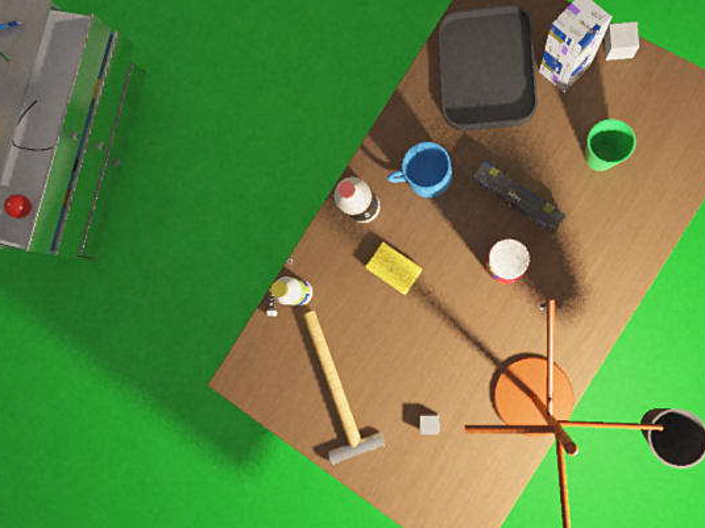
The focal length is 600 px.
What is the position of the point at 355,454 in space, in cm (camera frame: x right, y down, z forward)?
(0.6, 37.2, 118.0)

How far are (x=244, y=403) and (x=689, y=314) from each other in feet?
4.93

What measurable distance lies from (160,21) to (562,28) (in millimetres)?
1915

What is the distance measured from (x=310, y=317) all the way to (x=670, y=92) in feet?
2.76

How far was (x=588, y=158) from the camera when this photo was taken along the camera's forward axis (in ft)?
3.66

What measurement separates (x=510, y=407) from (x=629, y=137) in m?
0.55

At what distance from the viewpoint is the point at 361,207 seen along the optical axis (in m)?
1.12

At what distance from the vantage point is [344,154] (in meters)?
2.22

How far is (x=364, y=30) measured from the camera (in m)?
2.25

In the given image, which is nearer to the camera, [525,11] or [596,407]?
[525,11]

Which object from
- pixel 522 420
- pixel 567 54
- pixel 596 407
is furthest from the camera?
pixel 596 407

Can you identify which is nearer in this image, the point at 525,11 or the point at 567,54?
the point at 567,54

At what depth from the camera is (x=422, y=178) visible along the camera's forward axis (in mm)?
1219

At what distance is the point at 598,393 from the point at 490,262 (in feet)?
3.83

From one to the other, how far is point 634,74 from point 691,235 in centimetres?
102.1

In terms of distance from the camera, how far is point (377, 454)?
3.915 feet

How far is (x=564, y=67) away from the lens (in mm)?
1088

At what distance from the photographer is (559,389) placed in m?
1.12

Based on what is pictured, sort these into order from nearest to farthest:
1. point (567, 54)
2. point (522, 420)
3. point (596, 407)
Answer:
point (567, 54) → point (522, 420) → point (596, 407)

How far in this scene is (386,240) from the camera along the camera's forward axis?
1.23 meters

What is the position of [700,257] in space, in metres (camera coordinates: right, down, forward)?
(1.159, -0.021, 1.939)

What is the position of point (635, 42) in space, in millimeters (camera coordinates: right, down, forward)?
(543, -424, 1111)
